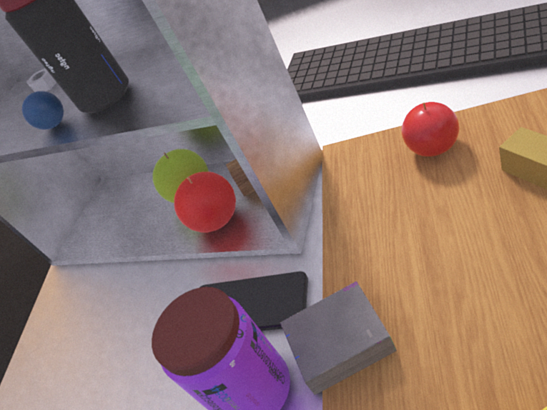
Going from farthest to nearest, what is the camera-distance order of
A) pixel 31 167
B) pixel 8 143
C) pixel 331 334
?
pixel 31 167
pixel 8 143
pixel 331 334

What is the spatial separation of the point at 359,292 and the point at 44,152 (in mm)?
373

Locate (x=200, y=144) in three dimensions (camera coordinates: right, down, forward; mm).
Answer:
(-107, -89, 756)

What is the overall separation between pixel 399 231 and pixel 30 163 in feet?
1.744

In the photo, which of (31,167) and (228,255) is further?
(31,167)

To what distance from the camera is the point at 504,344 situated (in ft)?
1.483

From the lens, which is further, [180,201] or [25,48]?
[25,48]

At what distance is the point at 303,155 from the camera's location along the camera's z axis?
2.120ft

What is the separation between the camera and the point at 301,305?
21.79 inches

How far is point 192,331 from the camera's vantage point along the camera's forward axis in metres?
0.427

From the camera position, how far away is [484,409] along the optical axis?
16.69 inches

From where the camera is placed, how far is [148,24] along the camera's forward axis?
2.018 feet

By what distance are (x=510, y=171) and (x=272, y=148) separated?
264 mm

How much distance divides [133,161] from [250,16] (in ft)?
1.198

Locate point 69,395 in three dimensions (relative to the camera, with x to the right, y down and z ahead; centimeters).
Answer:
(-23.9, 22.3, 60.5)

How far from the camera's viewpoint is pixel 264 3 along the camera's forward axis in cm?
112.5

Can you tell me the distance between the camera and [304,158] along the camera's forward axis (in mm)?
650

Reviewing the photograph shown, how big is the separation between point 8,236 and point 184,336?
6.941 ft

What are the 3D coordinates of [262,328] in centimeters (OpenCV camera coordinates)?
(-1.2, 13.4, 55.6)

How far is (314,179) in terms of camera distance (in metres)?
0.673

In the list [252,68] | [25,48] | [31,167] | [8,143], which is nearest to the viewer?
[252,68]

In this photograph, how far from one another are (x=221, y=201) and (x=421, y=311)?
271mm

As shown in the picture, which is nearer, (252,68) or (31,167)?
(252,68)
